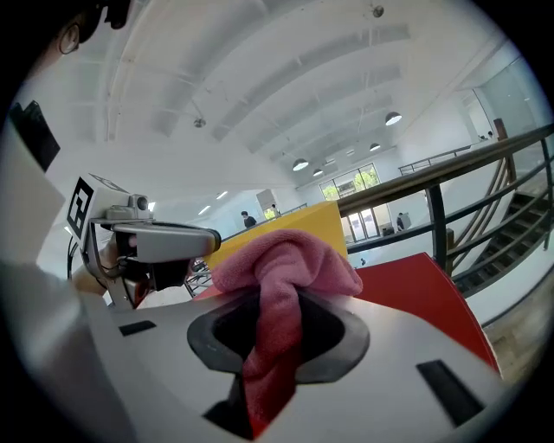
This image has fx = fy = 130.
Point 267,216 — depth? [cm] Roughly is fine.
approximately 522 cm
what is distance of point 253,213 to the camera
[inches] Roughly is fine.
approximately 213 in
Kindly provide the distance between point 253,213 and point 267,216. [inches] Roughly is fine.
approximately 26 in
